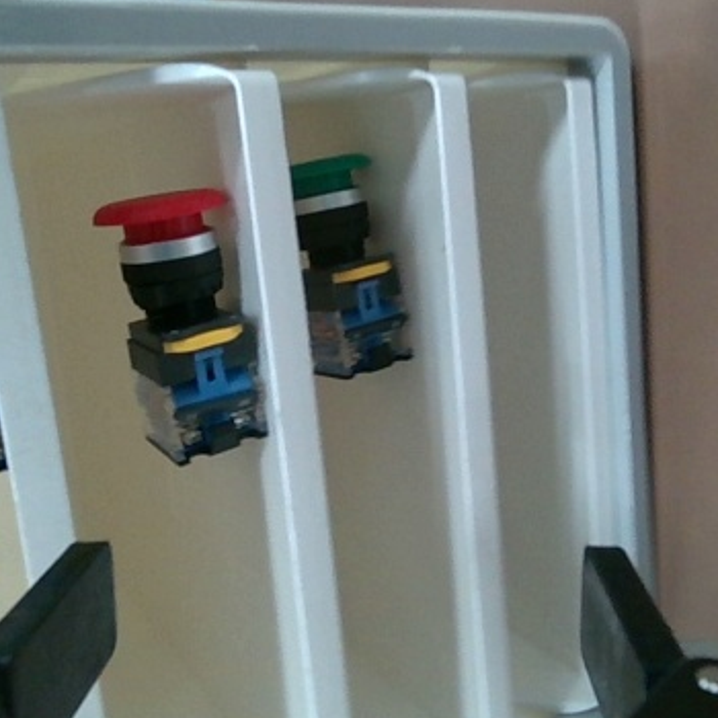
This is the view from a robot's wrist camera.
Is the red button at x=183, y=318 located on the left relative to the gripper in this image?
[A] Yes
[B] No
Answer: A
how much do i slide the jaws over and up or down so they're lined up on the open drawer at x=413, y=407
[inches]
Answer: 0.6 inches right; 0.3 inches up
Which way is the green button at x=345, y=267 from the fingertips, left or right, and how far? [inches]
Answer: 0.3 inches left
How far away does the green button at x=345, y=267 sit from the point where this was shot?
[A] 5.1 inches
[B] 10.9 inches
Answer: B
Q: Based on the wrist camera image, which vertical direction must the end effector shift to point directly at the red button at x=183, y=318?
[A] down
[B] up
Answer: B
